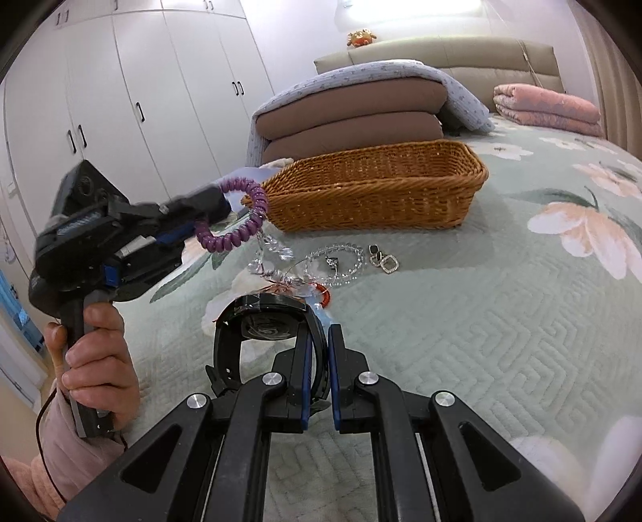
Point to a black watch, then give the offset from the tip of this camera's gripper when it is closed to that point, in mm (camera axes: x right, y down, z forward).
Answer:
(269, 321), offset (-27, -9, -9)

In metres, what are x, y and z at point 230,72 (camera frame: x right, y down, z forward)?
(-0.664, -1.436, 1.304)

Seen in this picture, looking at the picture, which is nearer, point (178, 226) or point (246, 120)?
point (178, 226)

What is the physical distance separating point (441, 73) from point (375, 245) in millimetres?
671

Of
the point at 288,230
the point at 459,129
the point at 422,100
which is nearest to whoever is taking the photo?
the point at 288,230

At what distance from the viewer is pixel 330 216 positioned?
27.4 centimetres

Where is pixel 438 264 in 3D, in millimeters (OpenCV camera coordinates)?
(101, -2, 193)

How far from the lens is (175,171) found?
3.612 ft

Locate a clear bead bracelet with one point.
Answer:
(335, 261)

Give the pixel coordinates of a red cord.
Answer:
[323, 291]

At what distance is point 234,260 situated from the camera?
0.31m

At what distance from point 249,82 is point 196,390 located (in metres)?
2.11

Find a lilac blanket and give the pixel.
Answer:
(361, 109)

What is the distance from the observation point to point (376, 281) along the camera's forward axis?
0.662 ft

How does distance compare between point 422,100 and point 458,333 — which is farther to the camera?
point 422,100

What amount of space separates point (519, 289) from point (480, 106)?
0.71 metres

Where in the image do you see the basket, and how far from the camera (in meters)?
[377, 193], 0.220 meters

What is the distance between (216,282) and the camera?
0.918ft

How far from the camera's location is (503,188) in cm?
26.7

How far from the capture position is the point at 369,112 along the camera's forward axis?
2.039 feet

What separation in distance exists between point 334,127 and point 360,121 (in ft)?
0.27

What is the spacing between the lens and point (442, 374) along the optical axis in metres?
0.12
